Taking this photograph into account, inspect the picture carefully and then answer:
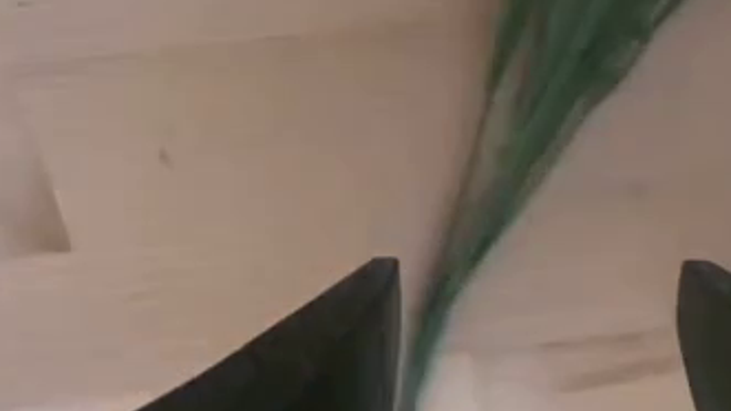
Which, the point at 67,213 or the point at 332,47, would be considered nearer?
the point at 332,47

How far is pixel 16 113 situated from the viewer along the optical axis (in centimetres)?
18.0

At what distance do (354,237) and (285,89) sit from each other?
0.142 feet

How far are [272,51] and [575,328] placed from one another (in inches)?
4.44

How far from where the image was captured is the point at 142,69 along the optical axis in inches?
6.80

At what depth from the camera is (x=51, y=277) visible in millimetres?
201

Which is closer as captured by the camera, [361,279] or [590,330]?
[361,279]

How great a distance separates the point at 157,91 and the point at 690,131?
13.1cm

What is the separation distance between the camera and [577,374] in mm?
208

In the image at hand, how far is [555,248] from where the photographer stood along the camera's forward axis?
189 millimetres

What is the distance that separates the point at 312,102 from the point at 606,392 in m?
0.124

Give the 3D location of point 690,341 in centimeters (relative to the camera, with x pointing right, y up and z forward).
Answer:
(4.0, -1.7, 8.4)

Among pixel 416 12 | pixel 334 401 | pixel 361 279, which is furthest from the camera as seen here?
pixel 416 12

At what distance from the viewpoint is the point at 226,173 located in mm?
184

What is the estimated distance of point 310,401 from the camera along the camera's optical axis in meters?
0.067

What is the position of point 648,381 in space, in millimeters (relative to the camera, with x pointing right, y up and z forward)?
(86, -53, 209)

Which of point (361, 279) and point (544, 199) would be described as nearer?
point (361, 279)

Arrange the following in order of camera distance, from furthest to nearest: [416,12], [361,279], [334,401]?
[416,12]
[361,279]
[334,401]

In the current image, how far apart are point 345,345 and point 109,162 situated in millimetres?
126

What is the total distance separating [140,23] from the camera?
0.168 metres

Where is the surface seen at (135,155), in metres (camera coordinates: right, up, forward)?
(-0.055, 0.012, 0.183)

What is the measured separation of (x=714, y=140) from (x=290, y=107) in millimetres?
107

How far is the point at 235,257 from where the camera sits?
0.642 feet
